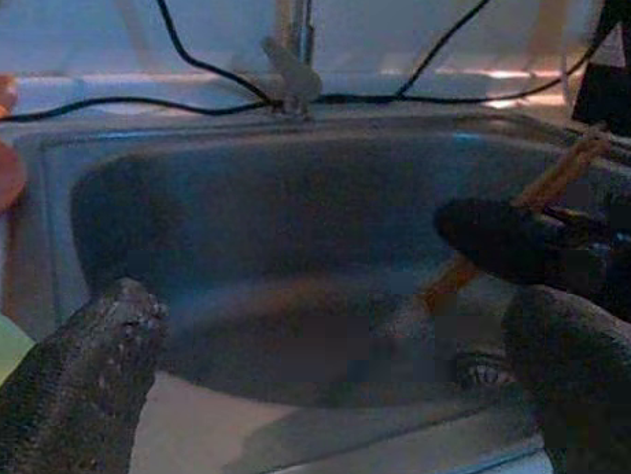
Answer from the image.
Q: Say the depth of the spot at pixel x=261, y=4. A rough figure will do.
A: 0.53 m
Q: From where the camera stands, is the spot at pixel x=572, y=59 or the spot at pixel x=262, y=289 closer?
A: The spot at pixel x=262, y=289
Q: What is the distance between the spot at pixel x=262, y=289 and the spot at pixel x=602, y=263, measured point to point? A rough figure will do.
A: 0.37 m
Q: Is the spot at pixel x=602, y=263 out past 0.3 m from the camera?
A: No
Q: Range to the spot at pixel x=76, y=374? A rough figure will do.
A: 0.07 m
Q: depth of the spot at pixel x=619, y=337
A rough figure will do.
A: 0.08 m
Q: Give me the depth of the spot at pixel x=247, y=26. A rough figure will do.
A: 0.53 m
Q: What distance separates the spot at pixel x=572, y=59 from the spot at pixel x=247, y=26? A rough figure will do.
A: 0.40 m
